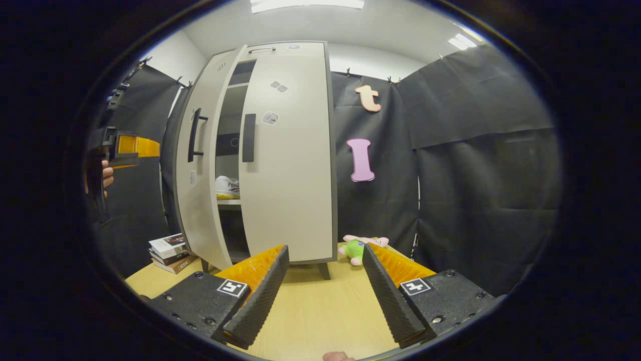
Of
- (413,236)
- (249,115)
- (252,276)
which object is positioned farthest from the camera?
(413,236)

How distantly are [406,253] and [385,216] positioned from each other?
0.460 meters

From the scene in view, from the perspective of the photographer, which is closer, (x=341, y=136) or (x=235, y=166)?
(x=235, y=166)

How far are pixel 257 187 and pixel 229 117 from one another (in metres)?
0.558

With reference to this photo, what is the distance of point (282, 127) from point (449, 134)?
916mm

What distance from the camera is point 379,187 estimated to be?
0.998 meters

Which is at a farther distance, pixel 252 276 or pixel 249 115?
pixel 249 115

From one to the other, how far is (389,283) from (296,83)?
21.52 inches

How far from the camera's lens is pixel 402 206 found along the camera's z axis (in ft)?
3.342

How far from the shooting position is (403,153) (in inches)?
39.38

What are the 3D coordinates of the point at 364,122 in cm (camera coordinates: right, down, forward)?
(28.5, -47.9, 98.5)

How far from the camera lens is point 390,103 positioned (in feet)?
3.315

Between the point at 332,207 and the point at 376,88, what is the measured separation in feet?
3.839

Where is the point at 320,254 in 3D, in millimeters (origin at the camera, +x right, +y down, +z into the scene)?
(-6, 234, 434)

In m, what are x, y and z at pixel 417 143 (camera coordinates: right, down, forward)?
(0.668, -0.324, 0.944)

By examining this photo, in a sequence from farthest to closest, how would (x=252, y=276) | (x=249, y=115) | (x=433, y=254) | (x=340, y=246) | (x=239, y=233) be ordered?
(x=433, y=254)
(x=340, y=246)
(x=239, y=233)
(x=249, y=115)
(x=252, y=276)

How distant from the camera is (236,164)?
666 millimetres

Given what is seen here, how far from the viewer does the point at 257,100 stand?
38.0 centimetres

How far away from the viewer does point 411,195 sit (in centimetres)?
101.6

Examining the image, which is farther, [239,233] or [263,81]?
[239,233]

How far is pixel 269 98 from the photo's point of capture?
38.7 cm

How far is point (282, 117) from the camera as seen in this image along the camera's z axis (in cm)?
39.9

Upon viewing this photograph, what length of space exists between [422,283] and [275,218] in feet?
1.297
